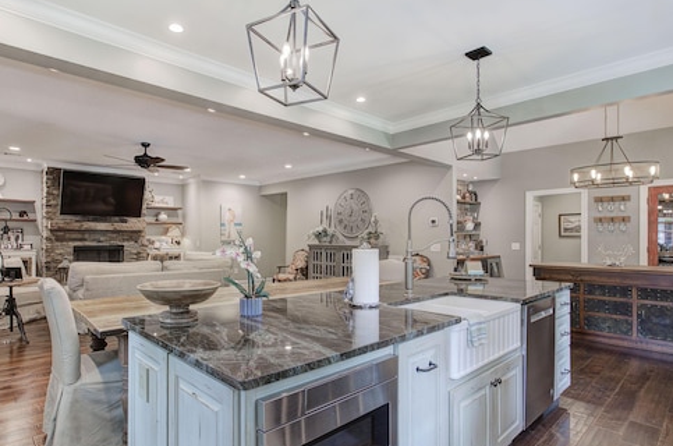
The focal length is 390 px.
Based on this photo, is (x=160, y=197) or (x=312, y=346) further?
(x=160, y=197)

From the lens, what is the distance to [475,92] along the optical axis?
421 centimetres

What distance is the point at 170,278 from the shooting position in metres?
4.41

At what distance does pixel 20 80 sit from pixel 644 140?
27.5 ft

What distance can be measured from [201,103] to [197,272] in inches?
88.3

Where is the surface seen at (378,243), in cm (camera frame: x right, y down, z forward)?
(71, 37, 711)

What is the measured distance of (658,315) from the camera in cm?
465

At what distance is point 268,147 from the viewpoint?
6.23 metres

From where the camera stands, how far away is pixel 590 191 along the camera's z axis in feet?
23.7

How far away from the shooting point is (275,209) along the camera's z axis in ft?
34.1

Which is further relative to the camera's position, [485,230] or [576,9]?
[485,230]

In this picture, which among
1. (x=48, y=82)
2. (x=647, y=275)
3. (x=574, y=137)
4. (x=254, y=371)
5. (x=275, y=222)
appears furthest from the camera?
(x=275, y=222)

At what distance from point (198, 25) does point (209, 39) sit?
192 mm

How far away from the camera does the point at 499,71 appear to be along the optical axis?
3.73 meters

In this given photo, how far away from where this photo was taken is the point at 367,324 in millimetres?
1772

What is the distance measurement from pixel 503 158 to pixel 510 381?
21.7 feet

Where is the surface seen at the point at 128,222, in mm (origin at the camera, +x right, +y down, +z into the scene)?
(-4462, -11, 8019)

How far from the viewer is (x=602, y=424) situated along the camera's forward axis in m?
2.90

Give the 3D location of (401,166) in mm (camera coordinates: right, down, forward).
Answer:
(1109, -977, 7069)

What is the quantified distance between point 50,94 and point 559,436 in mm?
5167

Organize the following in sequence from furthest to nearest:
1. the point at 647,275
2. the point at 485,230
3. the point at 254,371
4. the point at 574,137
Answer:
the point at 485,230, the point at 574,137, the point at 647,275, the point at 254,371

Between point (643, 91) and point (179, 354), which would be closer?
point (179, 354)

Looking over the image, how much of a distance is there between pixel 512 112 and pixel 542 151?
3.91 m
